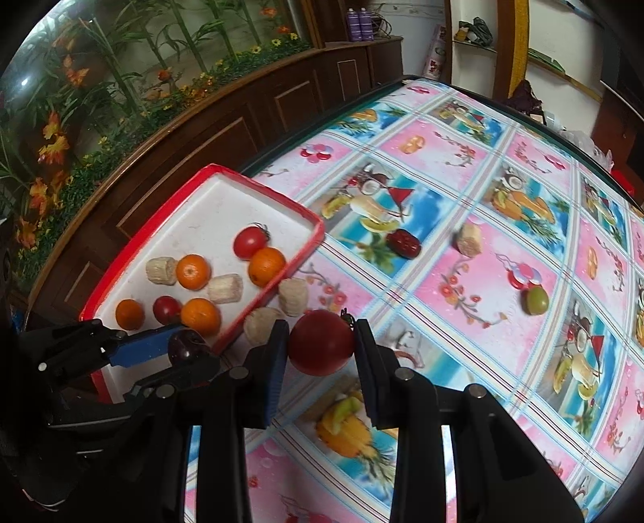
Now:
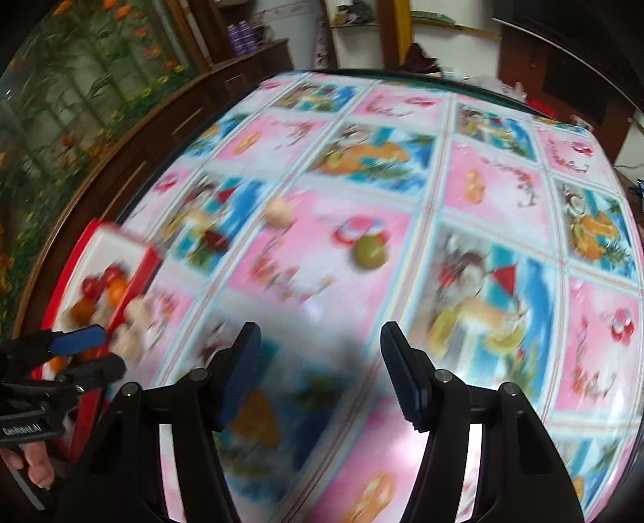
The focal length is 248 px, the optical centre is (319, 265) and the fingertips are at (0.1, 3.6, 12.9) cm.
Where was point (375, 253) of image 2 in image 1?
[543, 303]
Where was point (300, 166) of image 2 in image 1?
[474, 193]
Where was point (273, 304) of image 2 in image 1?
[459, 326]
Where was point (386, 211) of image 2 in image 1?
[542, 267]
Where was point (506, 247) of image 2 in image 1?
[601, 321]
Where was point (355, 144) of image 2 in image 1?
[515, 190]
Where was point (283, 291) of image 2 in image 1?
[467, 316]
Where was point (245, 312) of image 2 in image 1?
[433, 326]
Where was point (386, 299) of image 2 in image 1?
[536, 342]
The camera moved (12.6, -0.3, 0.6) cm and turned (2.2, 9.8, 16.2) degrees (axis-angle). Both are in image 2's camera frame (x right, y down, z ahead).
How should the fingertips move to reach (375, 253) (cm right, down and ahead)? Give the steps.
Same point in image 1: (543, 303)
Lens distortion: too large to triangulate
Estimated depth ~ 16.6 cm
Right of the camera = (x - centre x) * depth / focal length = (375 - 319) * 16.6 / 248 = 3.7 cm
Down from the camera = (y - centre y) * depth / focal length = (253 - 265) * 16.6 / 248 = -0.8 cm
Offset = (right, down, depth) - fingertips = (3.7, -0.8, 16.6) - (0.1, 3.6, 12.9) = (3.6, -4.4, 3.7) cm
Between the fingers? no
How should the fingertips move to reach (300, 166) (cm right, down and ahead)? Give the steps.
Same point in image 1: (474, 193)
Lens distortion: too large to triangulate
Estimated depth ~ 25.6 cm
Right of the camera ~ -2.1 cm
Down from the camera ~ -10.8 cm
Offset = (right, down, depth) - fingertips = (-2.1, -10.8, 25.6) - (0.1, 3.6, 12.9) = (-2.2, -14.4, 12.7) cm
Between the fingers? no
